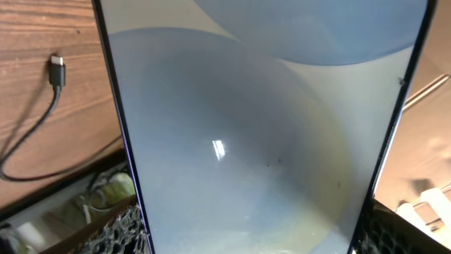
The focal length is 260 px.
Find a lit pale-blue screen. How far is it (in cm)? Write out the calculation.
Position in the image: (264, 124)
Opposite edges: (119, 116), (399, 116)
Size in pixels = 399 - 119 = 280 px
True size ~ 7.5 cm
Depth = focal length * true size / size in pixels = 260 * 7.5 / 280 = 7.0 cm
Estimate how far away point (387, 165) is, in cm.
92.5
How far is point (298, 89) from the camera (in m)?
0.07
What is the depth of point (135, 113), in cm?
7.1
